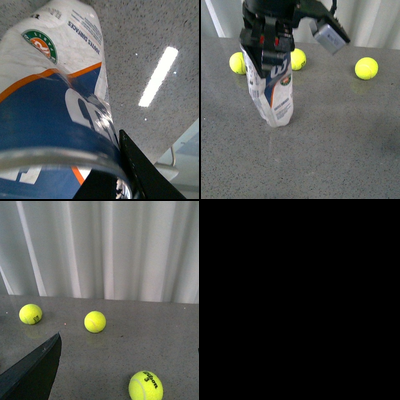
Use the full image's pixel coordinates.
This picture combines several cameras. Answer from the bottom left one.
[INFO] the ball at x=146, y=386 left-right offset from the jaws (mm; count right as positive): 50
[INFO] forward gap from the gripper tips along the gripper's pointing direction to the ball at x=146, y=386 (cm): 10.7
